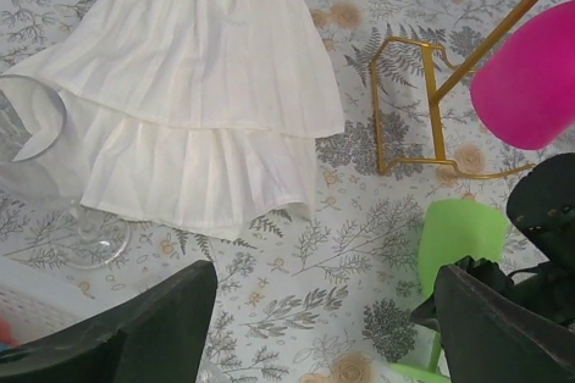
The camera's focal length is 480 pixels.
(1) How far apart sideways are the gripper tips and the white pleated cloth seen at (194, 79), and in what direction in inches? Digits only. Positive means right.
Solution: -5
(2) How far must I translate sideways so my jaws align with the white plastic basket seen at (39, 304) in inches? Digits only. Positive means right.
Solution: -8
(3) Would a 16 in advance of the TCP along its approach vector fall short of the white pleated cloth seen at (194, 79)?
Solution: nope
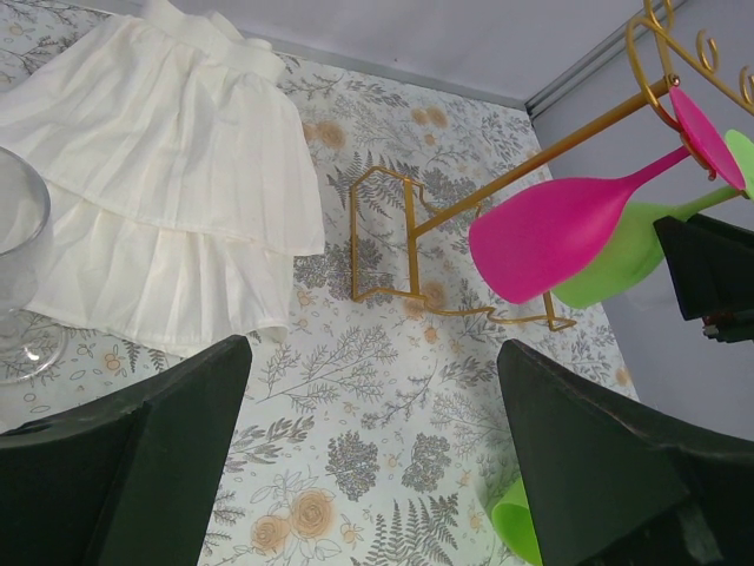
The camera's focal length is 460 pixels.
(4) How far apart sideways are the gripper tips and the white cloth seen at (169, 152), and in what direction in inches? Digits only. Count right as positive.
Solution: -7
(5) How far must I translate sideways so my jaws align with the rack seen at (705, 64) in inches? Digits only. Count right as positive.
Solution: 10
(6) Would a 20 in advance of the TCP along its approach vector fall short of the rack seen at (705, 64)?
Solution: nope
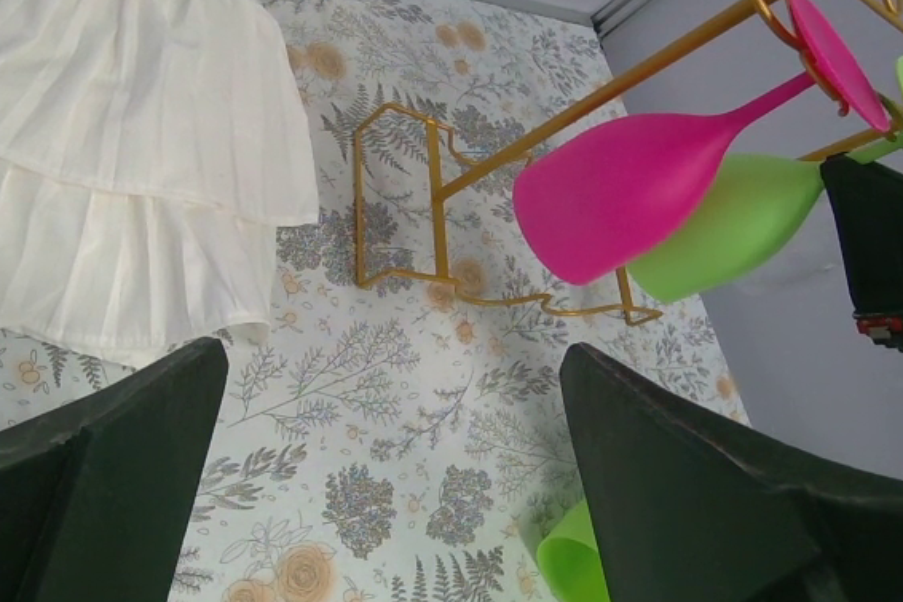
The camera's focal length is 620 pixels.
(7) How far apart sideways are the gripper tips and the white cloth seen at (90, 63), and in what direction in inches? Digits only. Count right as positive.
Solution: -8
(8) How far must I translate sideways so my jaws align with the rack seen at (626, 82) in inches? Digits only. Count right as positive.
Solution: 5
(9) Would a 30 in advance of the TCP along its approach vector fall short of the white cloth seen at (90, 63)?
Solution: nope
